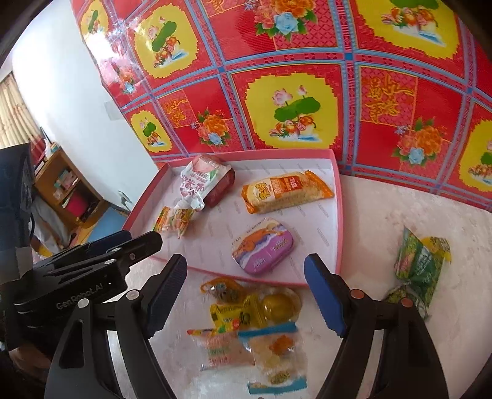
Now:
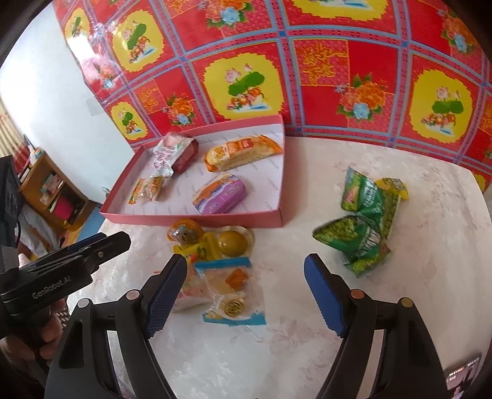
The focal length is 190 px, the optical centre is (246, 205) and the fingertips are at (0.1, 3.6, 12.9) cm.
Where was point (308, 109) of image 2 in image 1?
[363, 148]
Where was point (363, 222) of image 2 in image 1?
[412, 291]
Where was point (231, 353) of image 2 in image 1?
out of view
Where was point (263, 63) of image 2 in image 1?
[321, 88]
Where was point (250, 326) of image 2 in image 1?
[292, 392]
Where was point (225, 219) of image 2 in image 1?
[275, 284]
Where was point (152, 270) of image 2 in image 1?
[182, 328]
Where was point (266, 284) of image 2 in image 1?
[311, 350]
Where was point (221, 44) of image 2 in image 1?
[272, 58]
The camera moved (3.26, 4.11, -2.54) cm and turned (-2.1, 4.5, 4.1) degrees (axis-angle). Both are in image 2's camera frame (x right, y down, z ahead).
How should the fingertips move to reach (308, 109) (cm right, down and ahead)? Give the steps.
In image 1: (363, 148)
Lens distortion: too large to triangulate
Depth by eye ≈ 20.5 cm
Right of the camera ≈ 7.8 cm
Down from the camera ≈ -11.9 cm
From the fingertips = (right, down, depth) - fingertips = (7.8, -11.9, 20.5) - (0.1, 3.6, 12.9) = (7.7, -15.5, 7.6) cm
Would the fingertips close on that exact spot? no
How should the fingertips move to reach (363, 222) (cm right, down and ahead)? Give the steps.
In image 1: (412, 291)
Lens distortion: too large to triangulate
Depth by eye ≈ 12.7 cm
Right of the camera ≈ 9.1 cm
Down from the camera ≈ 1.3 cm
From the fingertips = (right, down, depth) - fingertips = (9.1, 1.3, 12.7) - (0.1, 3.6, 12.9) = (9.0, -2.3, -0.2) cm
Would the fingertips close on that exact spot? no
